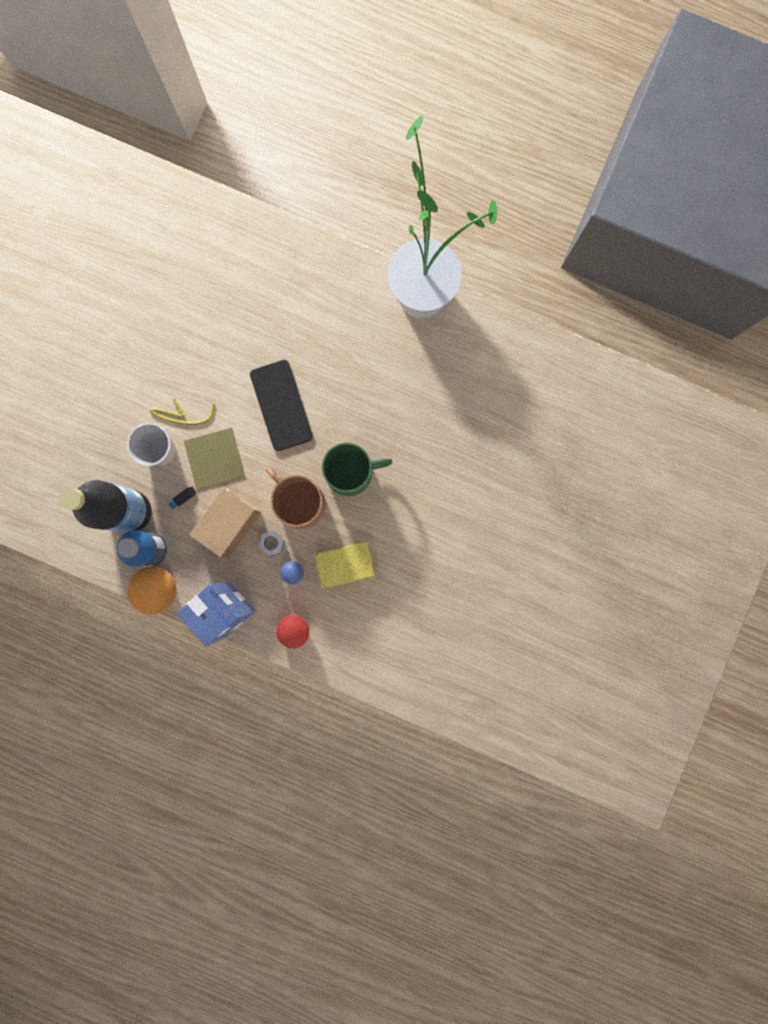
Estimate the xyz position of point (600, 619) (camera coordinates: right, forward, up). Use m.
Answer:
(0.377, 1.556, -0.187)

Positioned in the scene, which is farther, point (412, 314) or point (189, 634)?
point (189, 634)

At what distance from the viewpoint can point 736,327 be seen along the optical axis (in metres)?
2.44

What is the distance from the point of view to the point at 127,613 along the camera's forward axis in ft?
8.20

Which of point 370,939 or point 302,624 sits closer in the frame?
point 302,624

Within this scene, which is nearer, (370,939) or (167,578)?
(167,578)

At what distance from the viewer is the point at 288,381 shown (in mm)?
1572

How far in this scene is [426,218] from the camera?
1.28 metres

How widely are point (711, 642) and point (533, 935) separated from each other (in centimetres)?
130.1

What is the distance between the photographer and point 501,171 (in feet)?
8.44

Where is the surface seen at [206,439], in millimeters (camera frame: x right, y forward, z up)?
(-312, 1571, 127)

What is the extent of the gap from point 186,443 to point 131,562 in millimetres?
243

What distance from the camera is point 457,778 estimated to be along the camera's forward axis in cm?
247.1

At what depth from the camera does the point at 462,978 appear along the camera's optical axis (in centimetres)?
244.0

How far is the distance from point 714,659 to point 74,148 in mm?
1451

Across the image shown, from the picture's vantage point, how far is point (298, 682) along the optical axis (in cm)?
248.7

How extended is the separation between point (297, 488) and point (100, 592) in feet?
3.83
